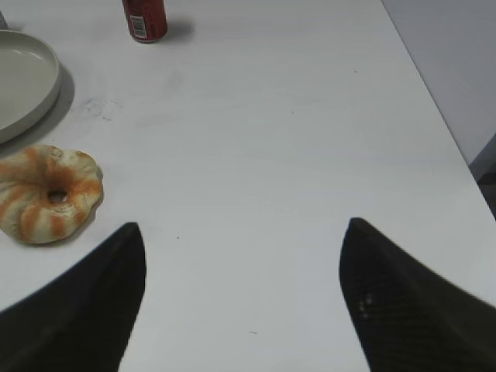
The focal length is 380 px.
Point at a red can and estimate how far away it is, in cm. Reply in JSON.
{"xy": [145, 18], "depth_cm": 52.5}
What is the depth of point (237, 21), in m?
0.58
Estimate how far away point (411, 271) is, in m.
0.09
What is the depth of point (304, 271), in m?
0.34
